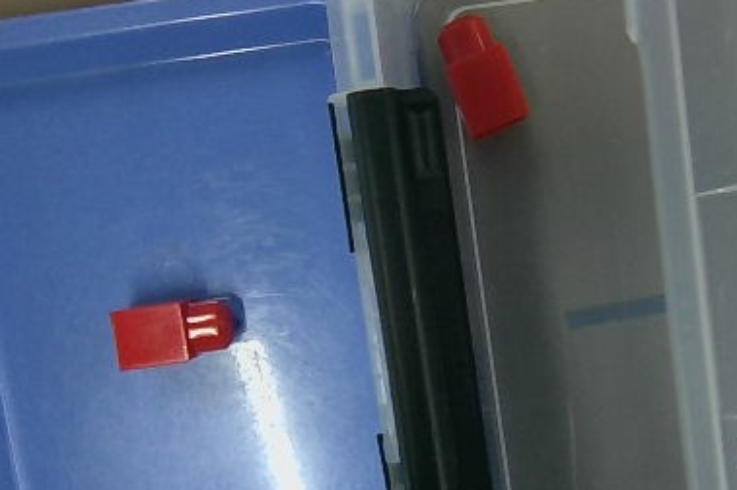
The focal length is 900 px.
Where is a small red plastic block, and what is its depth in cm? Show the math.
Position in the image: (485, 84)
Opposite edges: (458, 17), (503, 129)
Size in the image = √((503 - 458)² + (129 - 17)²) = 121 px
Actual size ≈ 6.0 cm
Distance = focal length × actual size / size in the image = 900 × 6.0 / 121 = 44.6 cm
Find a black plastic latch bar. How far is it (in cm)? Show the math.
Position in the image: (393, 123)
Opposite edges: (384, 341), (469, 329)
Size in the image = √((469 - 384)² + (341 - 329)²) = 86 px
Actual size ≈ 3.1 cm
Distance = focal length × actual size / size in the image = 900 × 3.1 / 86 = 32.4 cm
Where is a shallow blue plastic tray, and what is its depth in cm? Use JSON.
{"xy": [92, 162], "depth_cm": 47.9}
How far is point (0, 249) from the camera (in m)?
0.484
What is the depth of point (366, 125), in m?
0.309
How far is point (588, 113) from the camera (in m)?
0.474
